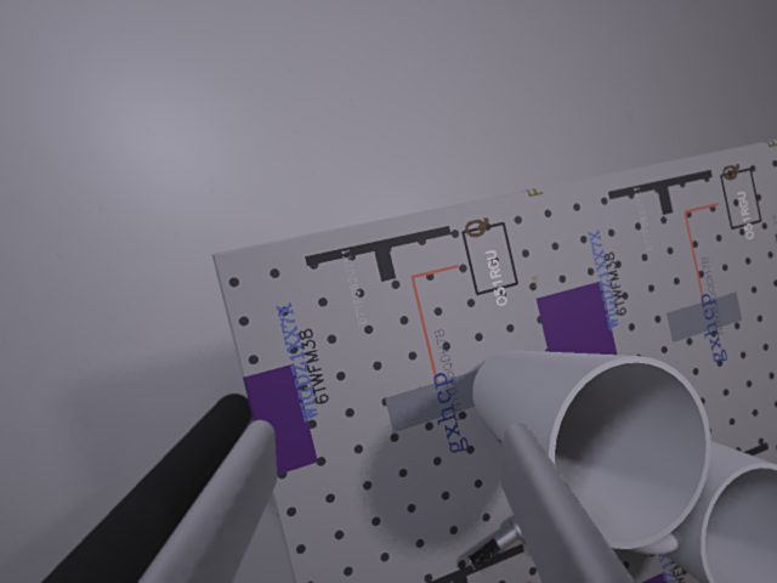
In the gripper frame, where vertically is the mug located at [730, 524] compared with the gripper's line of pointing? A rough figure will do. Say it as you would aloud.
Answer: Down: fifteen centimetres.
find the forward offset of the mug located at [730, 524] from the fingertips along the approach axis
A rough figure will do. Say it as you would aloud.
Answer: Thirteen centimetres.
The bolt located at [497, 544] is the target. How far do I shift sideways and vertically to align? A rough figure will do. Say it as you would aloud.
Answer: Right: eight centimetres / down: sixteen centimetres.
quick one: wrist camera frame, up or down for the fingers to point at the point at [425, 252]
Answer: Up.
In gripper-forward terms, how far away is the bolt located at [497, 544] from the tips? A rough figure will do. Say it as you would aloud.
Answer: Twelve centimetres.
